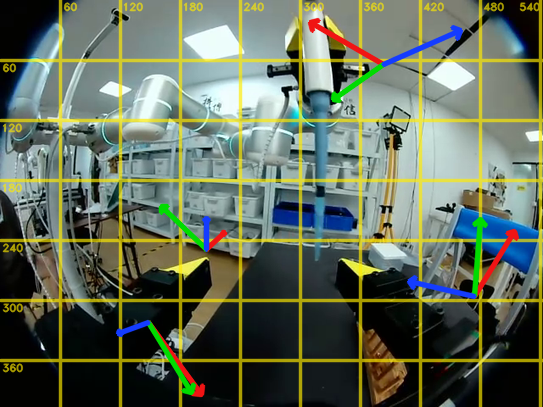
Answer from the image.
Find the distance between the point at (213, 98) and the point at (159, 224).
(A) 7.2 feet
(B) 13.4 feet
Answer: A
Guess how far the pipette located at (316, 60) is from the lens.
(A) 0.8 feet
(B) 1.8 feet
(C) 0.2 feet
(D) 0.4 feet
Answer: D
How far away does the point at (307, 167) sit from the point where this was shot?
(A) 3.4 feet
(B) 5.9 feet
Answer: B
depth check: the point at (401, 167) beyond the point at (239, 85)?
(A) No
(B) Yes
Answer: A
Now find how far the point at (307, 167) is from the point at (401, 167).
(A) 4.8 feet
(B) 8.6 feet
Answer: A
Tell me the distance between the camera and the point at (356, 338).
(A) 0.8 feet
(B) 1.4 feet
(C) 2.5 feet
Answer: A
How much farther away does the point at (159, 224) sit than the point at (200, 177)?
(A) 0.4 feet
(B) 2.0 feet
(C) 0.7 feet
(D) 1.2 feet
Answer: D
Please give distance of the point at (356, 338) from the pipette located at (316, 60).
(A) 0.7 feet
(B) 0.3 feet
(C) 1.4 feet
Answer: C
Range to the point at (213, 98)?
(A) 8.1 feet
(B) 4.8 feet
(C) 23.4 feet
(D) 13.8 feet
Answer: A
